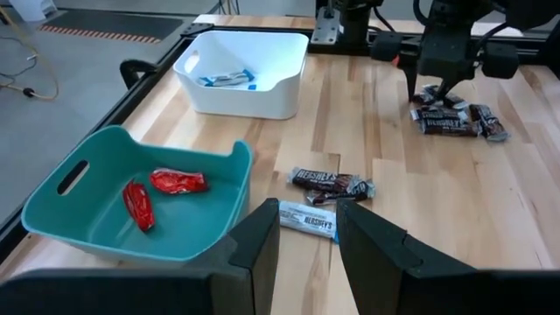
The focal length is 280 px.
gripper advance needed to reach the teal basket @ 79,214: 18.1 cm
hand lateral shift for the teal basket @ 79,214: 24.2 cm left
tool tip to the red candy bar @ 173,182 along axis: 22.5 cm
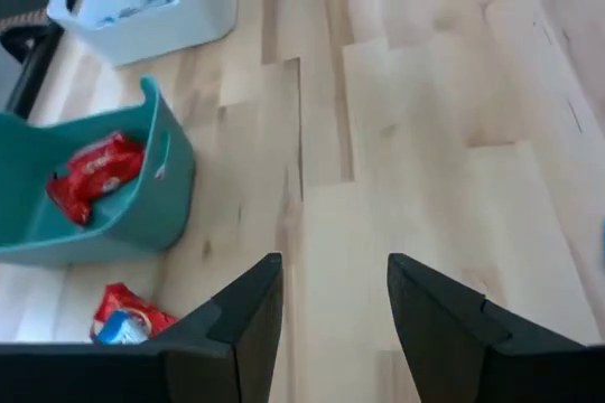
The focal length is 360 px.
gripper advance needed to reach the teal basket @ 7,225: 21.7 cm
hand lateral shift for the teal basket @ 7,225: 29.3 cm left
